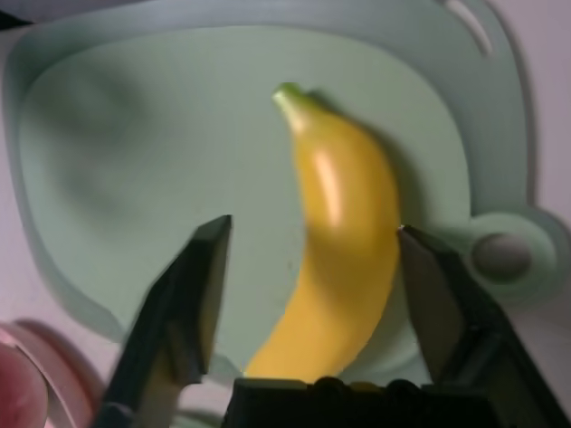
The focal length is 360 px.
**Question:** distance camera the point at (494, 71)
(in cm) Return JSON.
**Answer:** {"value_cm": 12.5}

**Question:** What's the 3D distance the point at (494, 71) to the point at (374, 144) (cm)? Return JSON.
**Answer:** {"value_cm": 4.8}

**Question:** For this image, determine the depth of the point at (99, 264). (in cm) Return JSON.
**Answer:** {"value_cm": 26.3}

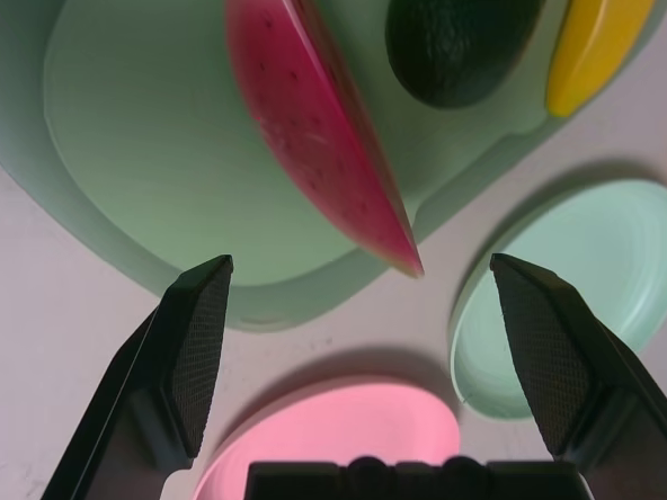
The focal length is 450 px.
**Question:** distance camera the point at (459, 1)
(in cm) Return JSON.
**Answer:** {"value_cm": 15.1}

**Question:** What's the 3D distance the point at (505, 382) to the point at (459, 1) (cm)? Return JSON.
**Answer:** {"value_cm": 26.2}

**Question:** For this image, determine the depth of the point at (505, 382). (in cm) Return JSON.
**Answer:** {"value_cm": 32.2}

